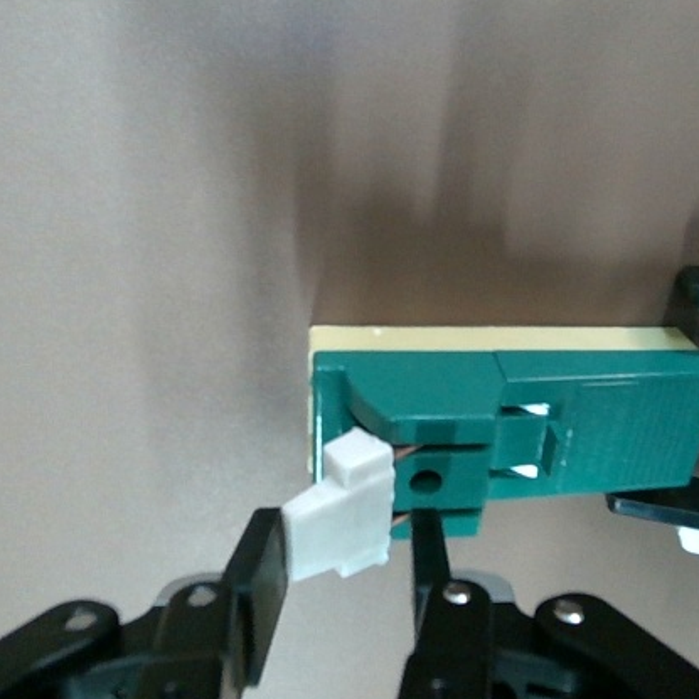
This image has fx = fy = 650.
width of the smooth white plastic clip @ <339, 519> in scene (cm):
2.7
